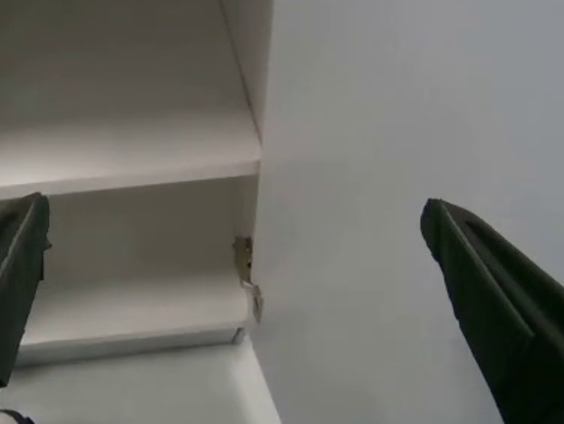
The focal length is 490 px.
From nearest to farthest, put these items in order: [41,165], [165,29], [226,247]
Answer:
[41,165], [165,29], [226,247]

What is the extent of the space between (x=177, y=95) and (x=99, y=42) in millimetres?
131

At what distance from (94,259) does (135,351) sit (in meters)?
0.15

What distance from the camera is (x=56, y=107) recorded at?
17.90 inches

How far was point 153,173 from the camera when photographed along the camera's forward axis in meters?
0.42

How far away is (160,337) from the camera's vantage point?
683mm

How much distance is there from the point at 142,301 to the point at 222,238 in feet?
0.47

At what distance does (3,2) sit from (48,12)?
64 mm

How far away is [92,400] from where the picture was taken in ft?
2.12

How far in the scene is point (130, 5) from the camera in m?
0.57

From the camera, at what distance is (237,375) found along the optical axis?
68.9 centimetres

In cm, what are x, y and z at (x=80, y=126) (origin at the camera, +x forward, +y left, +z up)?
(43.9, 18.8, 8.0)

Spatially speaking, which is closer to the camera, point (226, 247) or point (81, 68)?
point (81, 68)

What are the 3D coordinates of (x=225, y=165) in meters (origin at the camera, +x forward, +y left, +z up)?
(0.428, 0.050, 0.041)

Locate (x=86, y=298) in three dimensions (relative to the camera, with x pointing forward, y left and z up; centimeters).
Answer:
(62.3, 26.0, -11.6)

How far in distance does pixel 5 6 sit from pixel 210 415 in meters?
0.58

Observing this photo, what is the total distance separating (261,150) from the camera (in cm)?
43.5

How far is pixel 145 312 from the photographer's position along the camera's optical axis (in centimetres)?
62.2

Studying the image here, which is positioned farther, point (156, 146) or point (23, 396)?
point (23, 396)

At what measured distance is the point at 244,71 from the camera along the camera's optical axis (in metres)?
0.48

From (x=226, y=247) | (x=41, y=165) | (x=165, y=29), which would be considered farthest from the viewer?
(x=226, y=247)

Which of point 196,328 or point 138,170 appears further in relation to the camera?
point 196,328

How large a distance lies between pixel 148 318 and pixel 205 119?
0.29m
